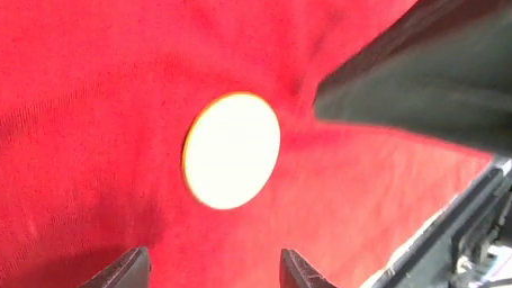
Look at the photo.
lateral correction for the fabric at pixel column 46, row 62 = left
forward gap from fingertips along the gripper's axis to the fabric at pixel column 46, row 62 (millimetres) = 24
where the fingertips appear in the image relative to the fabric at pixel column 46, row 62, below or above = below
